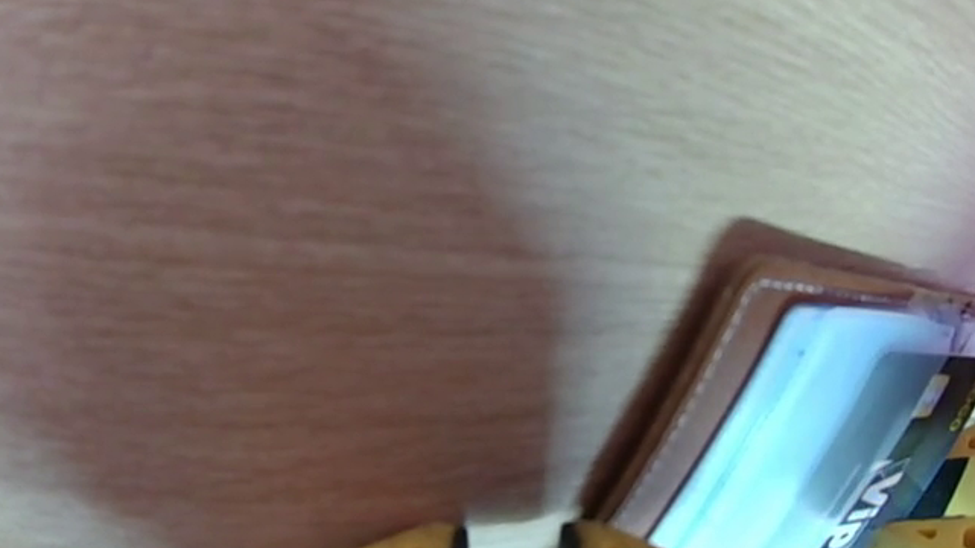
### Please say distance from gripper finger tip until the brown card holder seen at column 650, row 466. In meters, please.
around 0.024 meters

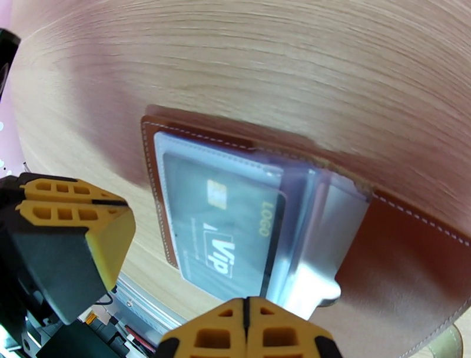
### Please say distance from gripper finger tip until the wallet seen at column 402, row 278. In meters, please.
around 0.067 meters

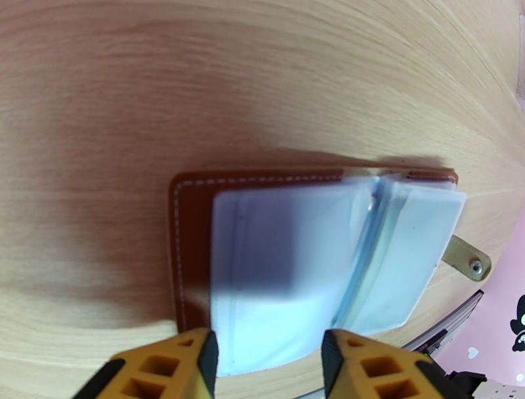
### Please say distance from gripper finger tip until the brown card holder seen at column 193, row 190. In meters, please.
around 0.060 meters

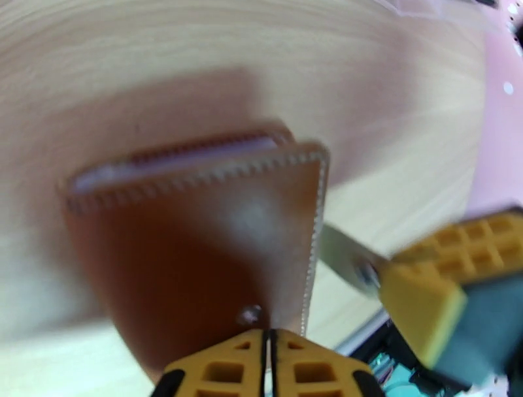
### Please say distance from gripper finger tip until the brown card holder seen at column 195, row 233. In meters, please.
around 0.052 meters

